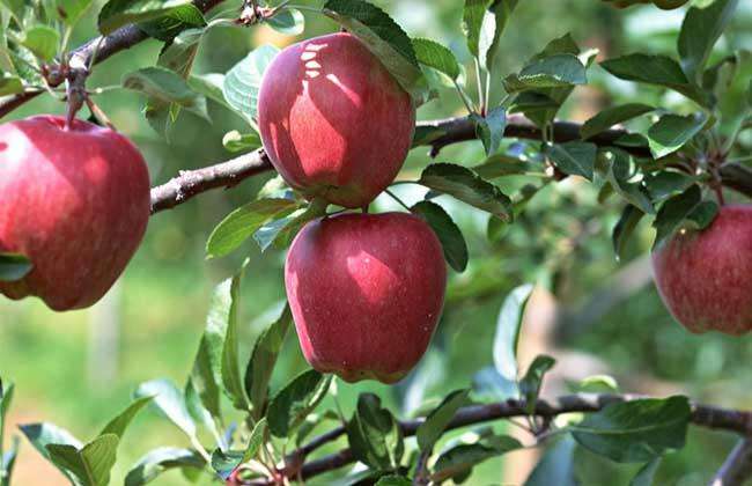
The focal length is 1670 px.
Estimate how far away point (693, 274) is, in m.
0.913
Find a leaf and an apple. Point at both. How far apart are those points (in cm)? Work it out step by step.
Leaf: pixel (230, 339), depth ≈ 90.8 cm
Apple: pixel (334, 120), depth ≈ 75.7 cm
Gap across the image ≈ 12.4 cm
Depth gap = 90.8 - 75.7 = 15.1 cm
Total distance = sqrt(gap across the image^2 + depth gap^2) = sqrt(12.4^2 + 15.1^2) = 19.5 cm
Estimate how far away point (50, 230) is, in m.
0.685
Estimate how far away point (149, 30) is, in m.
0.776
